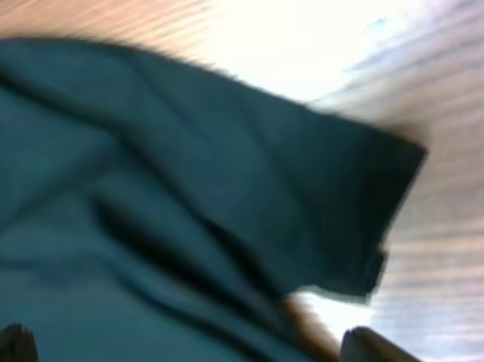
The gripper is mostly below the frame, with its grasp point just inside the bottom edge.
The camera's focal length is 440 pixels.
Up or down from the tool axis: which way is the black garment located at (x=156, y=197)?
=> down
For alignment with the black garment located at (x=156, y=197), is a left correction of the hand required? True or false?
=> true
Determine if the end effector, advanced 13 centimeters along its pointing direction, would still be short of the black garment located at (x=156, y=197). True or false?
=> true
